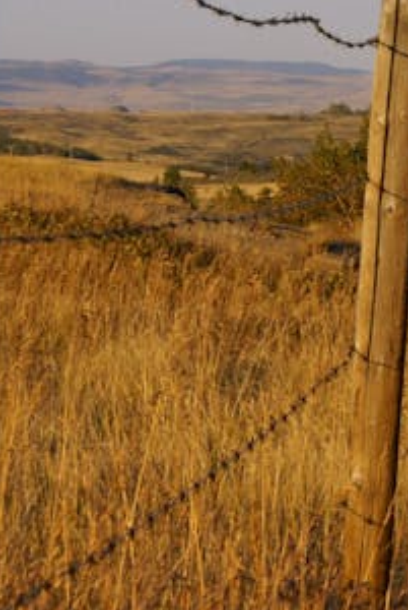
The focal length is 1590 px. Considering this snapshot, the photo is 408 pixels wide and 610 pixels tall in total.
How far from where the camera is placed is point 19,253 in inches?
462

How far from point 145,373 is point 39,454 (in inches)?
44.4

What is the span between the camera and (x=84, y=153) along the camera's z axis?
172 feet

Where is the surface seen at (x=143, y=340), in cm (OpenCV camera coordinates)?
(-34, 20, 895)

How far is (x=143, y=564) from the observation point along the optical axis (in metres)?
4.09

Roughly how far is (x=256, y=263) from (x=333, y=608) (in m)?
10.2

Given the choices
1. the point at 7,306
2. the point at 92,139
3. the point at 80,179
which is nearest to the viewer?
the point at 7,306

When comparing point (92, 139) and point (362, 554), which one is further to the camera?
point (92, 139)

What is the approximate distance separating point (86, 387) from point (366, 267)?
13.1 ft

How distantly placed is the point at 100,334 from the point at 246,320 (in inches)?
51.8

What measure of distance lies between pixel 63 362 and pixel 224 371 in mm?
902

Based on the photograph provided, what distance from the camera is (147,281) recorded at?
450 inches

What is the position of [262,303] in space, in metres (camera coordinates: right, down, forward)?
(0.42, -0.01, 11.37)

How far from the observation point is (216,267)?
1344 centimetres

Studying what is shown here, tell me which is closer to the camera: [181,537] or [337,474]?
[181,537]

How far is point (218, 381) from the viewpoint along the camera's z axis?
8.55m

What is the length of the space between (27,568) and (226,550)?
53cm

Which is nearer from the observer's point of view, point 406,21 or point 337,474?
point 406,21

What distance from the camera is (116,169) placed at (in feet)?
121

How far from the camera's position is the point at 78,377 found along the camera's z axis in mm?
7854

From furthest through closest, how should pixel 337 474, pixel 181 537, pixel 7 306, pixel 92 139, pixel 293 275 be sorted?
pixel 92 139 > pixel 293 275 > pixel 7 306 > pixel 337 474 > pixel 181 537

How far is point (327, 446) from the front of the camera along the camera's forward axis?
5.80 meters

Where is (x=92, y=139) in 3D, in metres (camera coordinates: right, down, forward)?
(-5.29, -7.86, 75.90)
